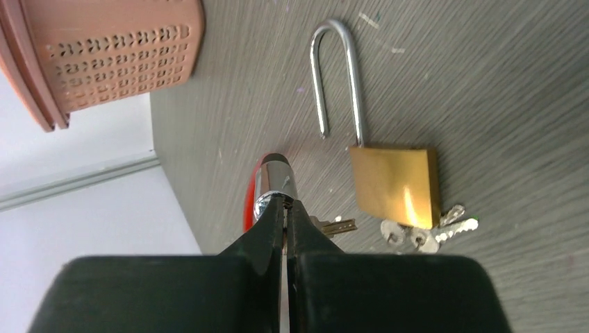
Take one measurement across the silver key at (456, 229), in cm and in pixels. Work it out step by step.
True span: about 2.8 cm
Edges: (433, 237), (478, 223)
Span in pixels = sqrt((478 - 433)^2 + (237 - 223)^2) = 47 px
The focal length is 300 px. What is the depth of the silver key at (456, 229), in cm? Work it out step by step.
Distance from the camera = focal length * true span / span in pixels = 300 * 2.8 / 47 = 17.9 cm
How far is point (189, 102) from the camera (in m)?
0.48
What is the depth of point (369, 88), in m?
0.19
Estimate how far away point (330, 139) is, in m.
0.23
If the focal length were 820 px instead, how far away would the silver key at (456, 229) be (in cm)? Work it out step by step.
Distance from the camera = focal length * true span / span in pixels = 820 * 2.8 / 47 = 48.9 cm
